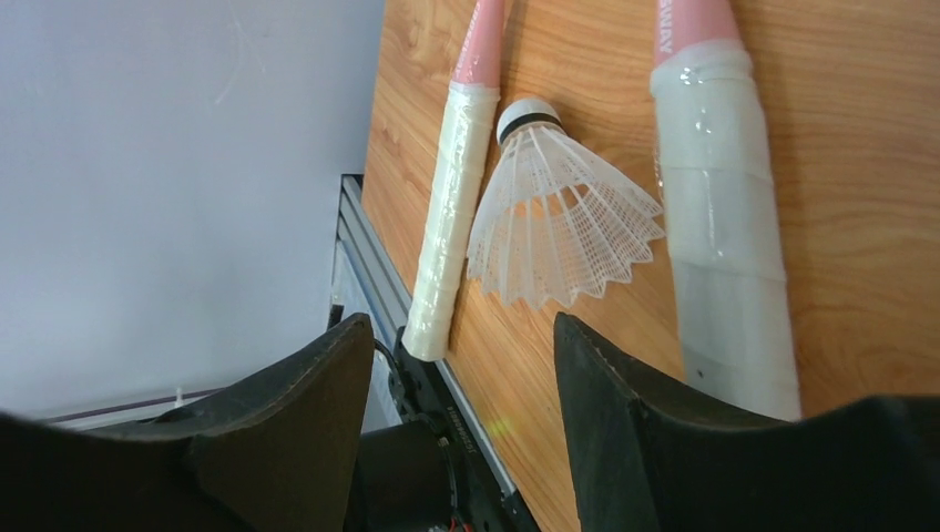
The forward distance from the fingertips along the approach axis to the shuttlecock at (554, 227) is 0.052 m.
The side of the gripper that the shuttlecock at (554, 227) is on is the right.
